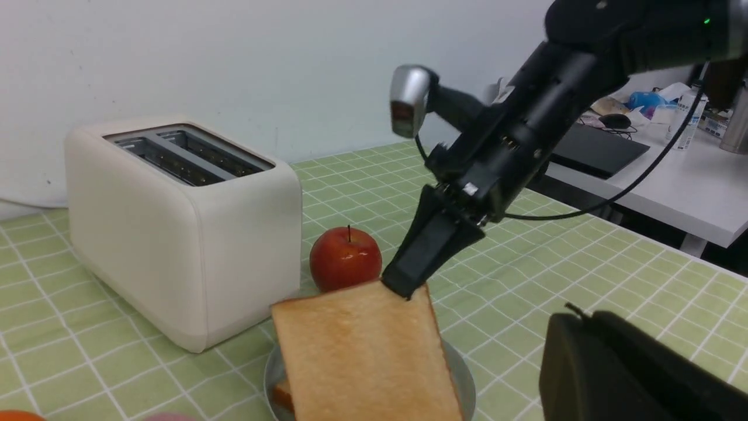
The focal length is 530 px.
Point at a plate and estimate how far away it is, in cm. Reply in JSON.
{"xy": [273, 367], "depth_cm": 46.6}
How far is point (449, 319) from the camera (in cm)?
59.9
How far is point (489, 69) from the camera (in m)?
1.267
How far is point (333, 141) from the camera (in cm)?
101.1
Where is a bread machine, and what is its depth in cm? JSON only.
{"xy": [185, 200], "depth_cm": 40.8}
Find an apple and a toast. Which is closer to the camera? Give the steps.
Apple: pixel (343, 255), depth: about 55.8 cm
Toast: pixel (359, 340), depth: about 39.2 cm
Compare the depths: 39.2 < 55.8
Closer to the camera: toast
